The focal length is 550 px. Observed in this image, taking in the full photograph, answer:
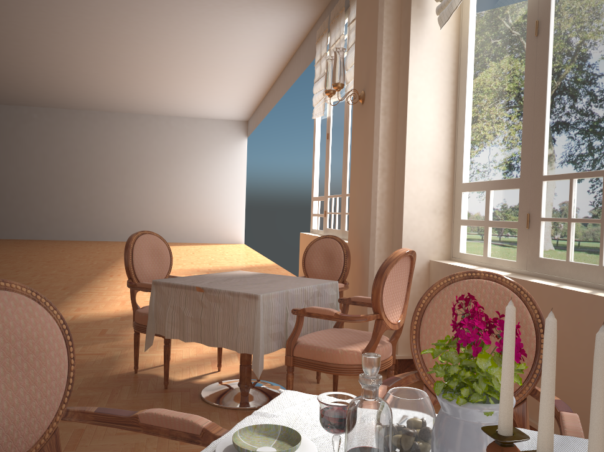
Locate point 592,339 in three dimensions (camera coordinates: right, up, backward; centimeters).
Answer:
(116, -45, -219)

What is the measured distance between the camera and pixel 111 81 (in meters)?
12.9

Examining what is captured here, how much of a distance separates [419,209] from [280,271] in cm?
661

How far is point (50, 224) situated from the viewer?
55.2 ft

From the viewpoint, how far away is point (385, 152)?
12.4 feet

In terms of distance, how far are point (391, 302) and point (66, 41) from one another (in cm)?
930

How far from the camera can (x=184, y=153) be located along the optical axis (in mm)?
17568

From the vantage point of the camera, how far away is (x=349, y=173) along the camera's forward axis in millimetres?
6169

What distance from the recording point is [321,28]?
749 cm

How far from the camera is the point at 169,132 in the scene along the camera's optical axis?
17453 mm

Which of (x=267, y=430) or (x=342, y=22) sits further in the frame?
(x=342, y=22)

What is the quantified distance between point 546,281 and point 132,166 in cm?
1614

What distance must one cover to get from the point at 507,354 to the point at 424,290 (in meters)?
3.16

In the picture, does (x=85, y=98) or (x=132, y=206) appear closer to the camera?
(x=85, y=98)

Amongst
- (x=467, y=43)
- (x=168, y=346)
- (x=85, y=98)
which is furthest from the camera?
(x=85, y=98)

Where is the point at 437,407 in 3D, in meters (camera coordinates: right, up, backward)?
(0.77, -1.04, -3.14)

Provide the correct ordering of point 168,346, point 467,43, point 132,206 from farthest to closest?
point 132,206 → point 467,43 → point 168,346

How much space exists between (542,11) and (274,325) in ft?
6.91

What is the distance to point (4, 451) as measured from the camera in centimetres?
111

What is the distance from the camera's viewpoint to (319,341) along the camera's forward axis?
2829 millimetres

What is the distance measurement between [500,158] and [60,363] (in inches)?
105

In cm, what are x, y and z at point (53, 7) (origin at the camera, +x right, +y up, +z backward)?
(-367, 323, -819)

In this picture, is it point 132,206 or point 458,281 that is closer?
point 458,281
